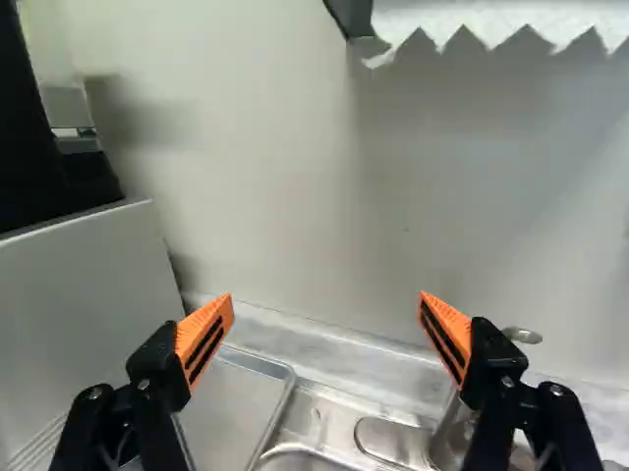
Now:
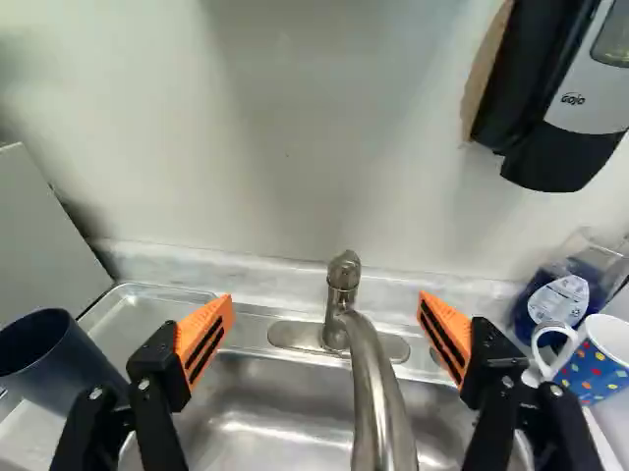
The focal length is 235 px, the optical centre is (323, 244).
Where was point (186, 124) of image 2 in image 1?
[306, 195]
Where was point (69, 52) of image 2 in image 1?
[214, 128]
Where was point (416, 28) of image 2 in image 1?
[585, 115]
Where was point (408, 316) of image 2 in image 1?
hidden
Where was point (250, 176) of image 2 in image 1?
[359, 247]
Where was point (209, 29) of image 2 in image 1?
[354, 115]
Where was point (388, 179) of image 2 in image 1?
[529, 264]
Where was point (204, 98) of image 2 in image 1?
[332, 173]
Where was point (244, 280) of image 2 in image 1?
[327, 355]
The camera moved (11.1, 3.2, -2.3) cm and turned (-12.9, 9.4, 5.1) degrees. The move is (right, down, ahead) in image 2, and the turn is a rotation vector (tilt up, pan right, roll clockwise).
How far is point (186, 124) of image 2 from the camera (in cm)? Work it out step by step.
Same point in image 1: (306, 195)
Lens distortion: small
Corrected for the turn = (306, 195) rotated by (12.9, -9.4, -5.1) degrees = (256, 137)
Shift in x = 256 - 186 = 70 px
Pixels from centre = 256 - 323 = -67 px
Depth = (focal length * move right - pixels from centre * move ahead) / shift = (235 * 11.1 - (-67) * (-2.3)) / 70 = (2608.5 - 154.1) / 70 = 2454.4 / 70 = 35.1 cm
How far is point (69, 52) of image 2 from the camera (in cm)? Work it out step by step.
Same point in image 1: (214, 128)
Lens distortion: too large to triangulate
Depth by eye ~ 30.1 cm
